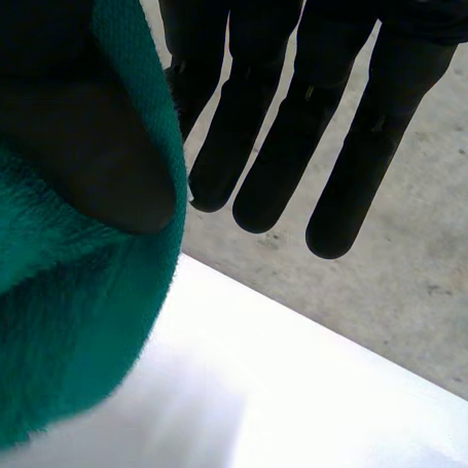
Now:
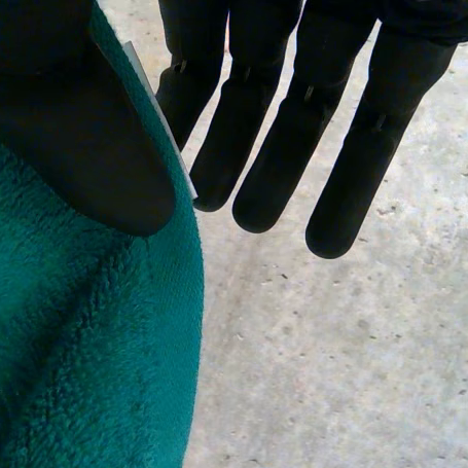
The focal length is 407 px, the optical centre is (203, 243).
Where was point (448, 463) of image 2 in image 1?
[465, 133]
